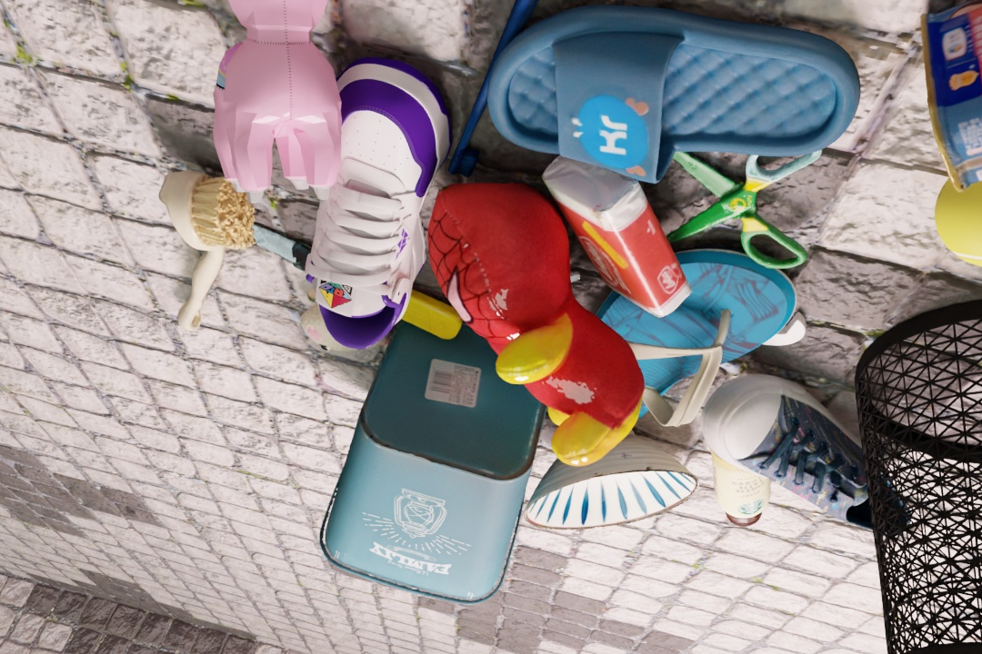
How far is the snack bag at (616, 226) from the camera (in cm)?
57.0
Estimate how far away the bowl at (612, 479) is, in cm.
84.5
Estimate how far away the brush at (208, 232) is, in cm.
75.0
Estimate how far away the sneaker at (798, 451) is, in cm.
71.5
